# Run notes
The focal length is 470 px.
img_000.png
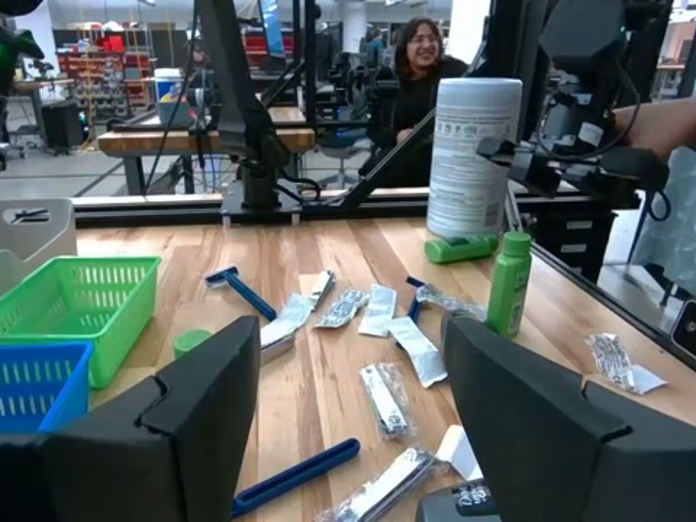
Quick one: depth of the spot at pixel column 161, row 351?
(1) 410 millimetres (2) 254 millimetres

(1)

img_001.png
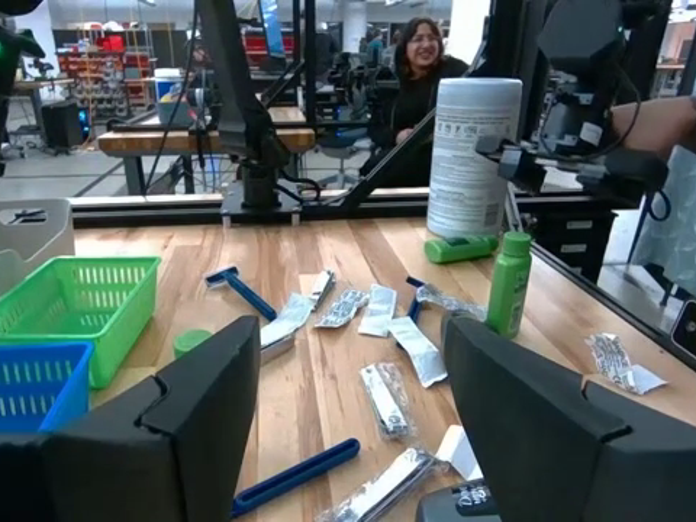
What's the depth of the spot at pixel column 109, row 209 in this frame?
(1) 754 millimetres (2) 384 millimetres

(1)

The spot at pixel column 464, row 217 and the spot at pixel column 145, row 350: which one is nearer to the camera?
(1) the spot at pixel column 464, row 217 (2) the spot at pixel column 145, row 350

(2)

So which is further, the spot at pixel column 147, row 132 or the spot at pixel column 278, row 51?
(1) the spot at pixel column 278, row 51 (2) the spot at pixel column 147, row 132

(1)

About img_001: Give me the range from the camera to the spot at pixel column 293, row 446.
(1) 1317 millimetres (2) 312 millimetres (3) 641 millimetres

(2)

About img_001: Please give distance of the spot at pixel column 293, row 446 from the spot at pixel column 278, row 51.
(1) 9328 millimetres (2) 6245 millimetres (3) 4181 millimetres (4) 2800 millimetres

(4)

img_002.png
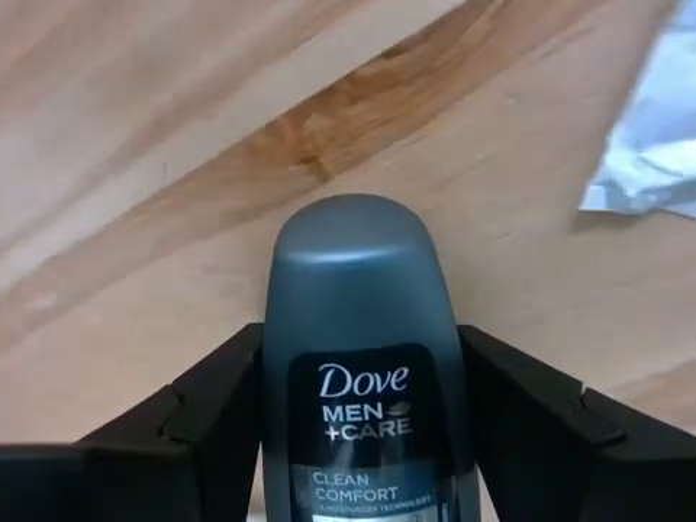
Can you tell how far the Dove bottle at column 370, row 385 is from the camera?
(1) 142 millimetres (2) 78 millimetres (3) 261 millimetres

(2)

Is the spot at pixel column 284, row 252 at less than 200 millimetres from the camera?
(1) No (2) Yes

(2)

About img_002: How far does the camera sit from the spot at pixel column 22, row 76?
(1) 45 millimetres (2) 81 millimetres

(2)

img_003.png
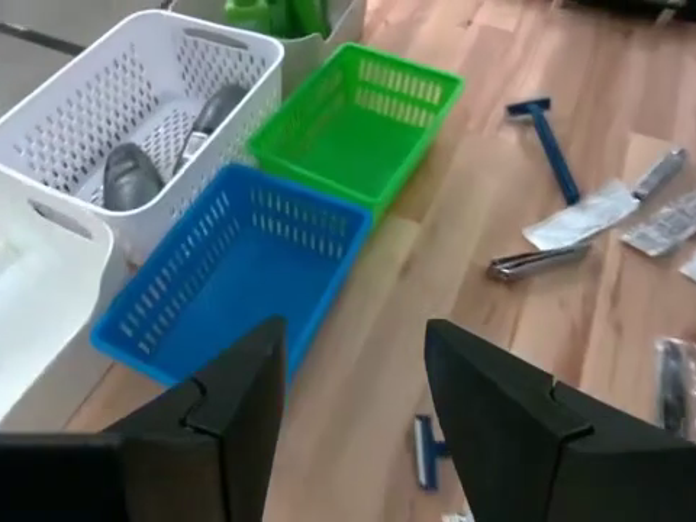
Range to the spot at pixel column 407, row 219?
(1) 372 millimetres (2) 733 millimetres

(1)

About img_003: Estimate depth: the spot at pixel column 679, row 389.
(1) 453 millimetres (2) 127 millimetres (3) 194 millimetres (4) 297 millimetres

(4)

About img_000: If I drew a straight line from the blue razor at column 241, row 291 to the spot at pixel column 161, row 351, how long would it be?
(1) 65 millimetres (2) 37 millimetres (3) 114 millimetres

(3)

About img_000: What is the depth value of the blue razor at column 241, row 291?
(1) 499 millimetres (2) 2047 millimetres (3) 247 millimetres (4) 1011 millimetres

(1)

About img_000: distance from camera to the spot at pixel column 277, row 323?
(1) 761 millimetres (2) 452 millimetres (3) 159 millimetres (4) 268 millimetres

(2)

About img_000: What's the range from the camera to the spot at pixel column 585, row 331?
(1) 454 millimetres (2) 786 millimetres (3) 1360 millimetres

(1)

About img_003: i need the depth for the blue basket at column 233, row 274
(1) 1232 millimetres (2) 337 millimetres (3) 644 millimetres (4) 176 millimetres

(2)

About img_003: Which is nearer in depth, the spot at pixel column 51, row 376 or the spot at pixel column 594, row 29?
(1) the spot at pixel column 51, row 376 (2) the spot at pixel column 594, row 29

(1)

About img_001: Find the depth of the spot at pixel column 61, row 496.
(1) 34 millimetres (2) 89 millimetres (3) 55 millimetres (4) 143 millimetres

(1)

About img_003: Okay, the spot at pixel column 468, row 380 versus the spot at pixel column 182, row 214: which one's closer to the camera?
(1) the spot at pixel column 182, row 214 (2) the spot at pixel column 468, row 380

(2)

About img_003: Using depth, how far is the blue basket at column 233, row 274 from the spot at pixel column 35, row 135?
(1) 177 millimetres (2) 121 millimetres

(1)

